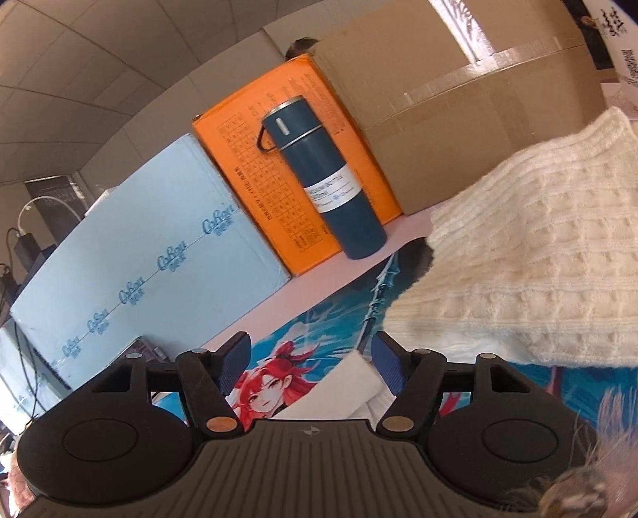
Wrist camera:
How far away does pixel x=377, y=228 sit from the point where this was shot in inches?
15.2

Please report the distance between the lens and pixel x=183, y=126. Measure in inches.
134.4

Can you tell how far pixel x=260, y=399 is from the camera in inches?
10.1

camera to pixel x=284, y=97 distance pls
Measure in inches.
14.7

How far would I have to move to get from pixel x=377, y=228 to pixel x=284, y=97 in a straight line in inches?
8.8

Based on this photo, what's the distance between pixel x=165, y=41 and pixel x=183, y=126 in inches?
54.8

